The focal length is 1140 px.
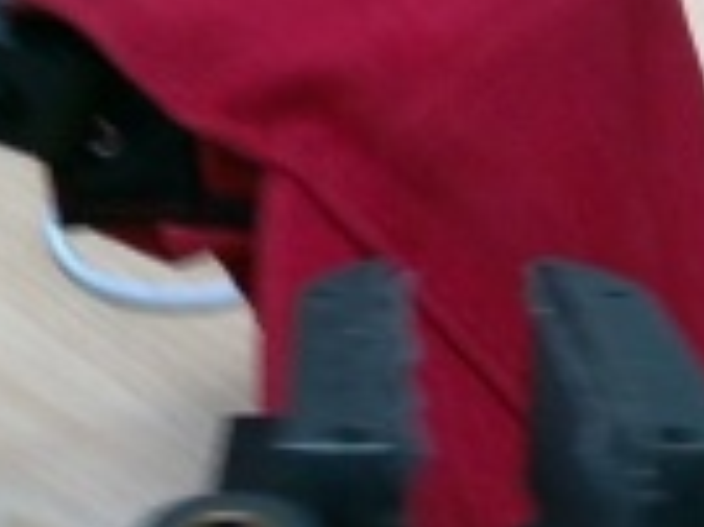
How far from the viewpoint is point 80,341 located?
0.377 m

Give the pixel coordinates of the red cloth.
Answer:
(487, 101)

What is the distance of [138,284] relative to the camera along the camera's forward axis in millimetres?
393

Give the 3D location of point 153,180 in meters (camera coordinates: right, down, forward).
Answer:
(-0.041, -0.017, 0.235)

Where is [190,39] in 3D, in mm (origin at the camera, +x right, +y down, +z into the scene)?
(-30, -41, 210)

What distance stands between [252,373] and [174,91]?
16.0 centimetres

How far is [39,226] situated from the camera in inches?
16.94

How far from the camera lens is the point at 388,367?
8.9 cm

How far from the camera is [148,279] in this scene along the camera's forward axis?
39.5cm

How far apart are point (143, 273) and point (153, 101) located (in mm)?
176

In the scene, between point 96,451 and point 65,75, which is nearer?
point 65,75

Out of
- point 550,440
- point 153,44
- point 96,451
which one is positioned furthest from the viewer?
point 96,451

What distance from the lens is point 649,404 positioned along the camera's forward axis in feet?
0.269

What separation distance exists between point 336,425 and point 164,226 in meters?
0.169

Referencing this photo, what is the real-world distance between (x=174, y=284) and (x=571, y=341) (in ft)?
1.009

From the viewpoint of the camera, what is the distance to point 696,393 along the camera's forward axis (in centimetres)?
8.3

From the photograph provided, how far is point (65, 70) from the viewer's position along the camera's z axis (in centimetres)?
21.9
